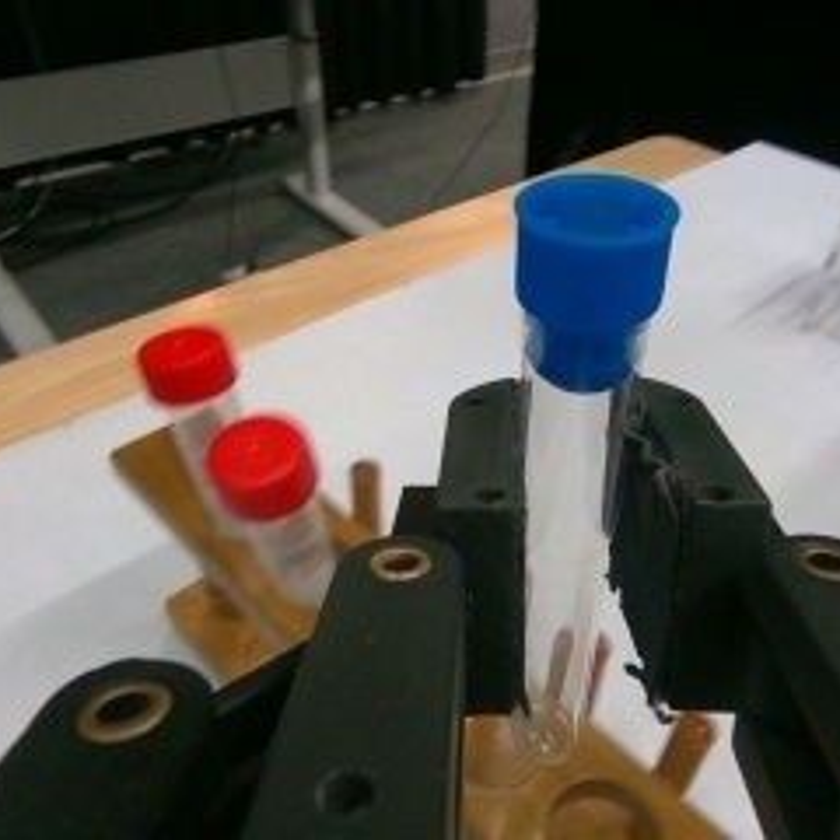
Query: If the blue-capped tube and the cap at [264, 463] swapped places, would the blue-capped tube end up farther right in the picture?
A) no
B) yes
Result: A
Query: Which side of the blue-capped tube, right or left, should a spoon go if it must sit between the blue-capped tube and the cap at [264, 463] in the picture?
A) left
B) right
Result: A
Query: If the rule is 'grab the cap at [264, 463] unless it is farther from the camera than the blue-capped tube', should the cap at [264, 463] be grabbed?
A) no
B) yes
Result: A
